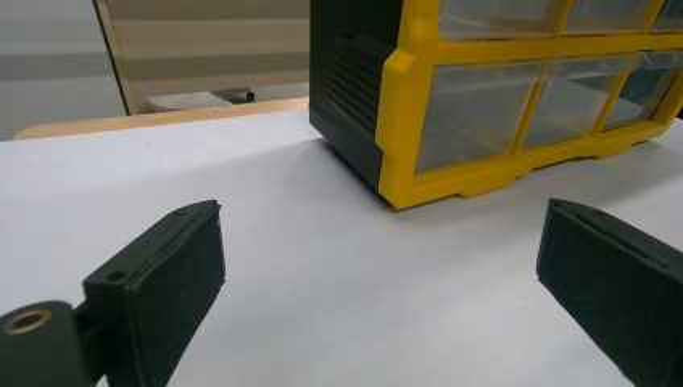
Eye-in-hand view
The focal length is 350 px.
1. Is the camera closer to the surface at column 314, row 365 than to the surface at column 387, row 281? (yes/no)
yes
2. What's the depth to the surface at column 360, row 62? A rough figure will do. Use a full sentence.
The camera depth at the surface at column 360, row 62 is 24 cm.
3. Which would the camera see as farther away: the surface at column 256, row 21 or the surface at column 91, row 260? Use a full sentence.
Of the surface at column 256, row 21 and the surface at column 91, row 260, the one with the larger depth is the surface at column 256, row 21.
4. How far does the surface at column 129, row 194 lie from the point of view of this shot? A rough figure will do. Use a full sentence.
The distance between the lens and the surface at column 129, row 194 is 26 cm.
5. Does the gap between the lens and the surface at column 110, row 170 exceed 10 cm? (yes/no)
yes
